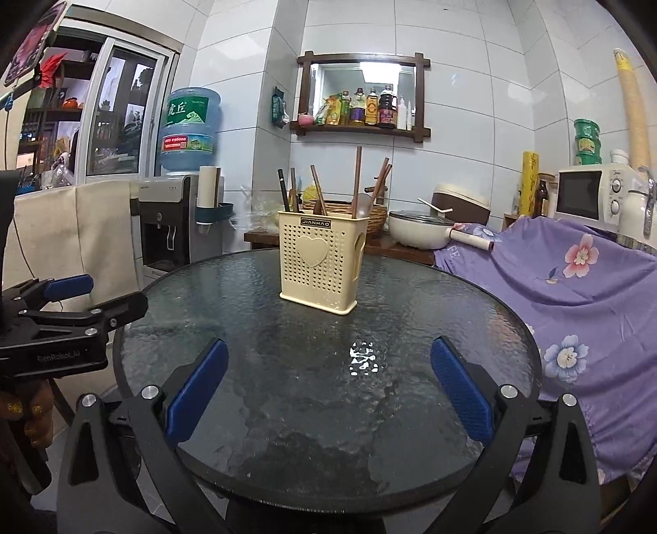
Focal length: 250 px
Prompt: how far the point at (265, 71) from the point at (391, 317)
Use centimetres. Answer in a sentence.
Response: A straight line from the point at (265, 71) to the point at (391, 317) would be 118.6 centimeters long.

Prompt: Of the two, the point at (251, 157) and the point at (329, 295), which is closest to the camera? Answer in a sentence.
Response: Depth-wise, of the point at (251, 157) and the point at (329, 295), the nearer is the point at (329, 295).

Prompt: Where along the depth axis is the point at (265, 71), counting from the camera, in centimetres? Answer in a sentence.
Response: Judging by eye, the point at (265, 71) is 90.8 centimeters from the camera.

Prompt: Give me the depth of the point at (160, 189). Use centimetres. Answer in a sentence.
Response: The point at (160, 189) sits 84.0 centimeters from the camera.

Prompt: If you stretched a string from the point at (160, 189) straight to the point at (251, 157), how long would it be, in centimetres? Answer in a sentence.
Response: A string stretched from the point at (160, 189) to the point at (251, 157) would measure 42.6 centimeters.

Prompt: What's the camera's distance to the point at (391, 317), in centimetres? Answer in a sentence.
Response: Seen from the camera, the point at (391, 317) lies at a depth of 41.1 centimeters.

